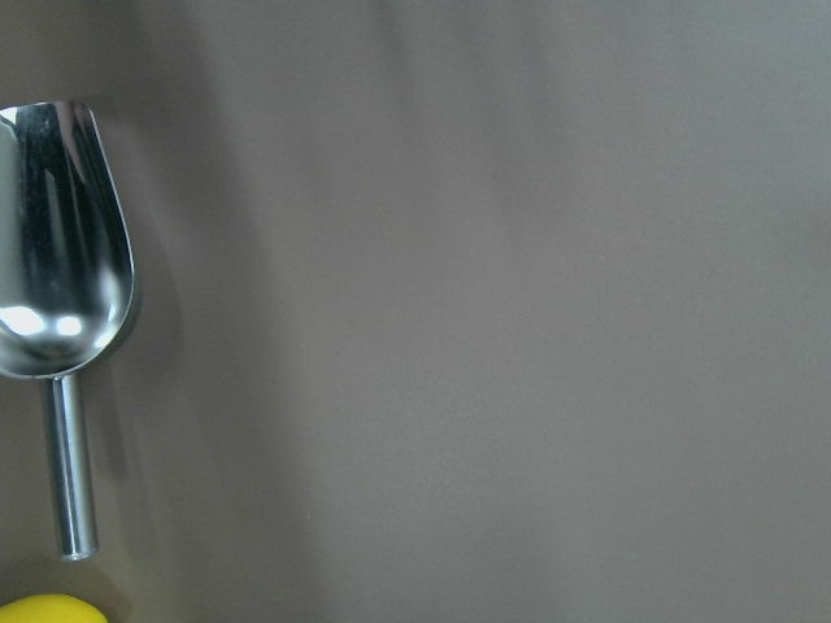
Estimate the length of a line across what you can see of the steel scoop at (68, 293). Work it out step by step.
Actual size ≈ 24.0 cm
Endpoints: (68, 101), (68, 560)
Size in pixels = 560 − 101 = 459 px
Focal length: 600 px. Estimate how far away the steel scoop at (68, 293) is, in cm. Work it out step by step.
Distance from the camera = focal length × actual size / size in pixels = 600 × 24.0 / 459 = 31.4 cm
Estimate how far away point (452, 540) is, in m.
0.366
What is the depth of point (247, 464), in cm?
35.8
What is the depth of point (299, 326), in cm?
34.7
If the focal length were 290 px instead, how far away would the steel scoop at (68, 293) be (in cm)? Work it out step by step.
Distance from the camera = focal length × actual size / size in pixels = 290 × 24.0 / 459 = 15.2 cm
